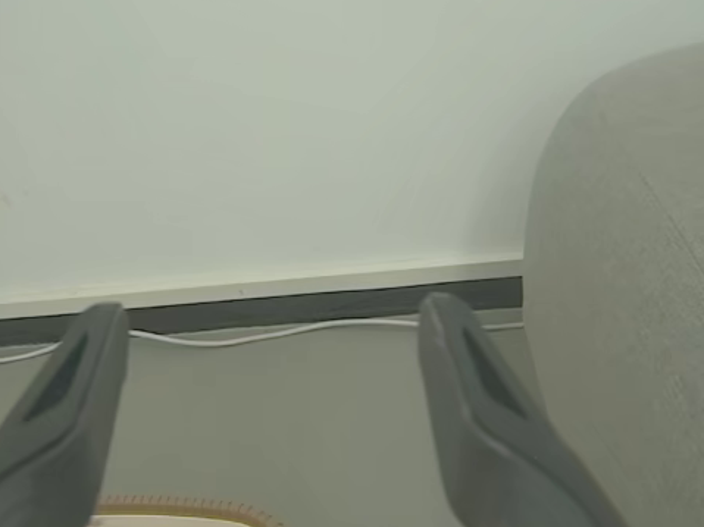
Tell me the depth offset from the spot at 58,424 to the spot at 598,128. Give it in millimeters. Reply in plain English.

From the viewpoint, the spot at 598,128 is farther than the spot at 58,424 by approximately 417 millimeters.

How far away does the spot at 416,471 sit from the point where this was shot in millimeters? Reply in plain English.

From where the picture was taken, the spot at 416,471 is about 693 millimeters away.

Estimate the camera's range to the spot at 584,306. Give it in millimeters. Reply in plain English.

The distance between the lens and the spot at 584,306 is 467 millimeters.

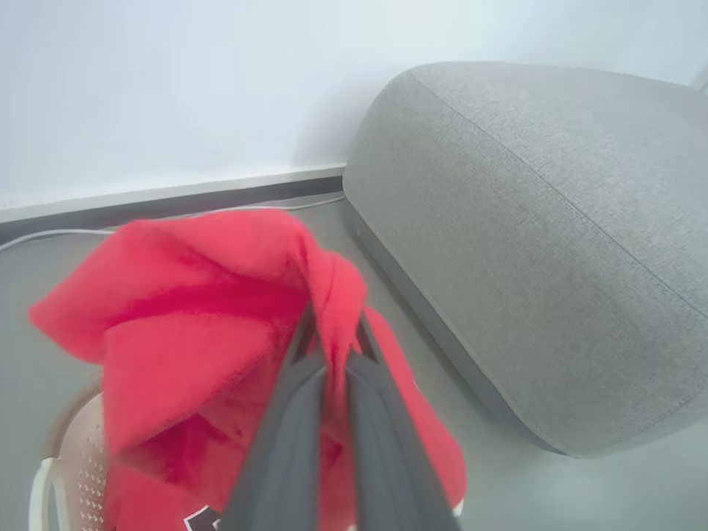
How far away does the spot at 517,495 sit from the point where this was shot in millimeters? Reply in plain English.

From where the picture was taken, the spot at 517,495 is about 495 millimeters away.

Estimate the camera's range to the spot at 399,98. Give it in millimeters. Reply in plain English.

The distance between the lens and the spot at 399,98 is 535 millimeters.

